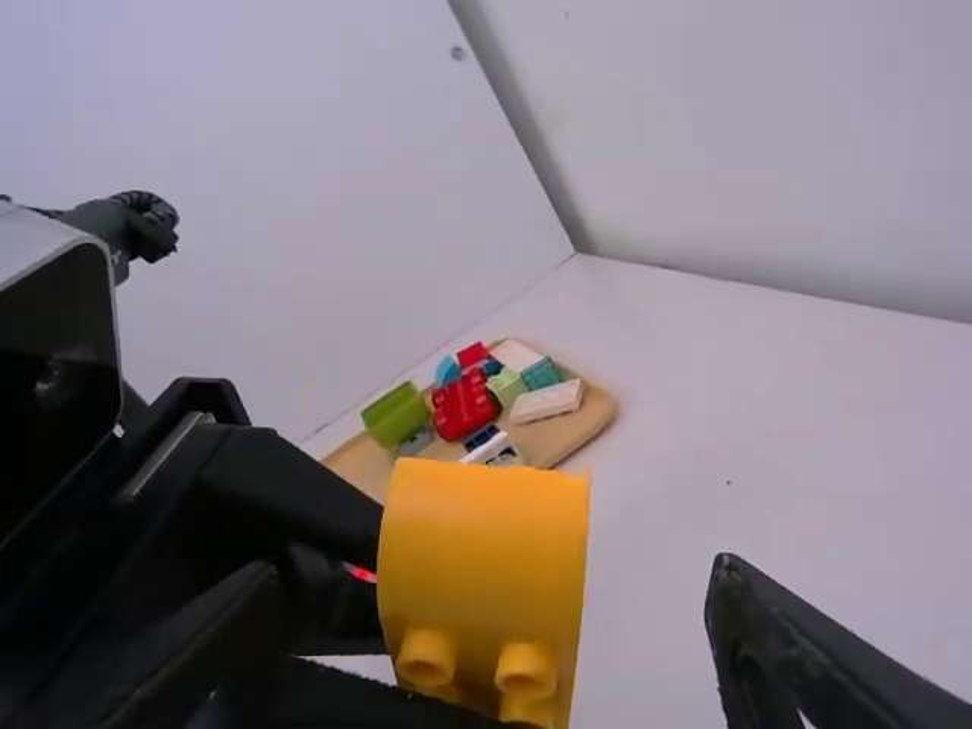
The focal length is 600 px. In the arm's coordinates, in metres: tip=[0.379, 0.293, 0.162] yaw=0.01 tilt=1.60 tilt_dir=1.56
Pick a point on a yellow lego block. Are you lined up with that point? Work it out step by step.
Yellow lego block: pixel (483, 545)
Where the gripper would land if lowered vertically: (492, 589)
Error right in the image ≈ 0.003 m
Error up in the image ≈ -0.001 m
Image right, in the arm's axes = (cos(yaw), sin(yaw)) = (cos(0.01), sin(0.01)) = (1.000, 0.010)
Image up, in the arm's axes = (-sin(yaw), cos(yaw)) = (-0.010, 1.000)
Move = error right × image right + error up × image up = 0.003 × (1.000, 0.010) + (-0.001) × (-0.010, 1.000) = (0.003, -0.001) m
Target = tip + move = (0.379, 0.293) + (0.003, -0.001) = (0.382, 0.292) m
Distance to move = √(0.003² + (-0.001)²) = 0.003 m
Lined up (within 0.02 m)? 0.003 < 0.02, so yes
